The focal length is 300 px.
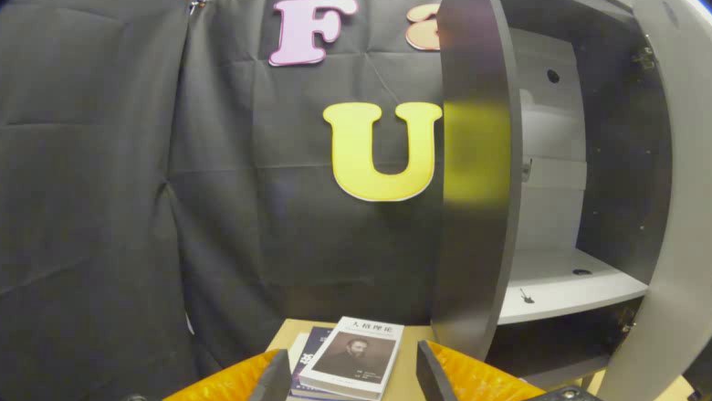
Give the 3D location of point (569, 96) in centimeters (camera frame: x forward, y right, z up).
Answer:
(57.4, 56.8, 32.0)

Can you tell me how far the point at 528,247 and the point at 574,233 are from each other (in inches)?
6.14

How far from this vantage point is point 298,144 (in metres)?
0.855

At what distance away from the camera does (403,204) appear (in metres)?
0.850

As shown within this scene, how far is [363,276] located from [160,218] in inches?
26.54

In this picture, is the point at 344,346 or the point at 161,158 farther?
the point at 161,158

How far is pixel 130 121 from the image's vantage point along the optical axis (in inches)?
24.93

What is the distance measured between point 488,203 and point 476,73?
24.0 centimetres

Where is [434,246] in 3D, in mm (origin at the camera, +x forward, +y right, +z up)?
(864, 241, -159)

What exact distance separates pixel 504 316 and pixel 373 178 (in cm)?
58.0

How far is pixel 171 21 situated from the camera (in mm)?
705

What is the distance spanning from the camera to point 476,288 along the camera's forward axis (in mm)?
421

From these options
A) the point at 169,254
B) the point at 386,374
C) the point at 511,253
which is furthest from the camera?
the point at 169,254

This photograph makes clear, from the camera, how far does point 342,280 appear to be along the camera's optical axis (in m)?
0.881

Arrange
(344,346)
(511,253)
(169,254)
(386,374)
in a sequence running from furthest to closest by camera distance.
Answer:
1. (169,254)
2. (344,346)
3. (386,374)
4. (511,253)

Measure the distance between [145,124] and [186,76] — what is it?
0.266 metres

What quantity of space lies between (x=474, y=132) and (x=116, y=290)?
94.5 cm

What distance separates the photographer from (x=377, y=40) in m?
0.864

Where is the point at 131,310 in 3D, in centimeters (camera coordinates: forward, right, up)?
(58.6, -63.6, -34.7)

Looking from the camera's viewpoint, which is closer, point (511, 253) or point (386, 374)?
point (511, 253)

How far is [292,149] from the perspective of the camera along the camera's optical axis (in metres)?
0.855

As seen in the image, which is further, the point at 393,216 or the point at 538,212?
the point at 393,216

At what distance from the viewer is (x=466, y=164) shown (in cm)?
49.5
